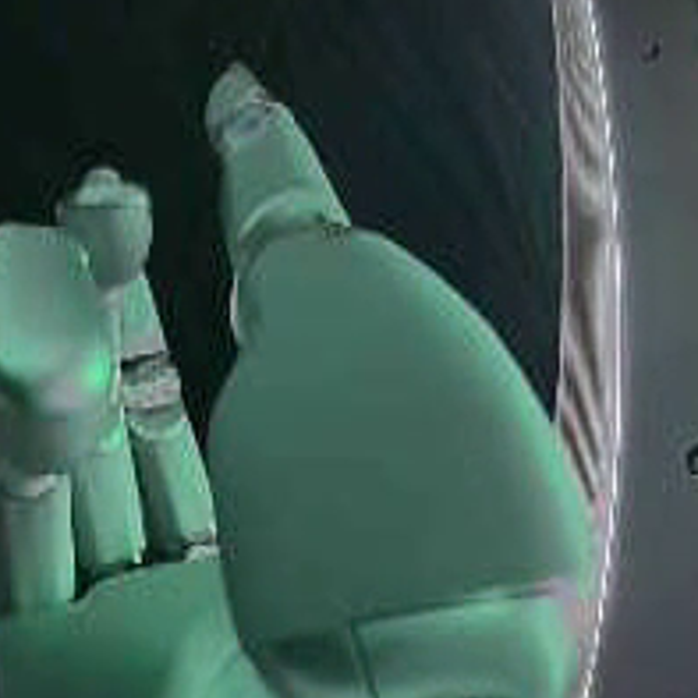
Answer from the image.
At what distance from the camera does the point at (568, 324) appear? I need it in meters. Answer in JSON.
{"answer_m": 1.481}
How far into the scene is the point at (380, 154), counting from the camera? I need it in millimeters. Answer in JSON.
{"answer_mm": 968}
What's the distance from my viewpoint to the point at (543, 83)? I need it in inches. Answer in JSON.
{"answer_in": 68.8}
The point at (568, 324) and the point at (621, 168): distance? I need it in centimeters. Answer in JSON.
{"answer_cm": 64.7}
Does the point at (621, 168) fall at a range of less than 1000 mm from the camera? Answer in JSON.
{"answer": false}
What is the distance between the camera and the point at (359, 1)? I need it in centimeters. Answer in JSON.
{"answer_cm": 99.7}
